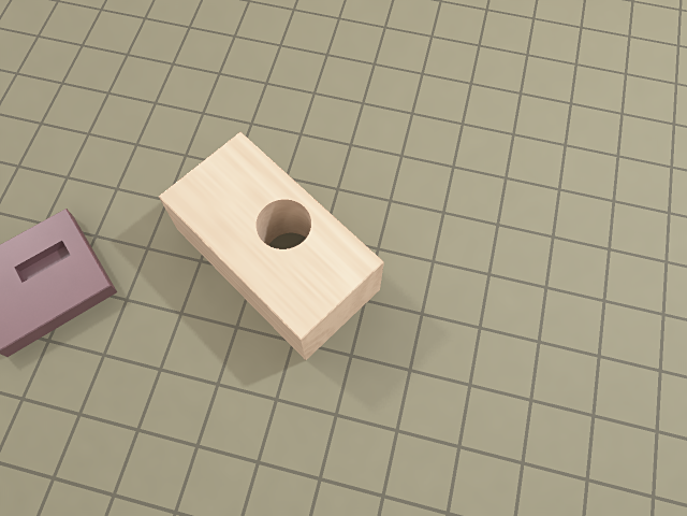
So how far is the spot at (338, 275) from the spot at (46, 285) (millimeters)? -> 153
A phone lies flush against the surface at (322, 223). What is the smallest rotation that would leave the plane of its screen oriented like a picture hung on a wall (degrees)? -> 90
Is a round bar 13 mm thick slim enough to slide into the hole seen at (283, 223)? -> Yes.
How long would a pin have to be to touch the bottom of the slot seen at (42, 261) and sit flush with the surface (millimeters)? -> 6
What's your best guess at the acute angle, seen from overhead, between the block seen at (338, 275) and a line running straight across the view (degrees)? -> 45
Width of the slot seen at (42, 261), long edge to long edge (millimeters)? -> 11
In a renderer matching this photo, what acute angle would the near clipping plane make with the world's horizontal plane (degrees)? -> 23
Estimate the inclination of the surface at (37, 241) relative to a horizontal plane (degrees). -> 0
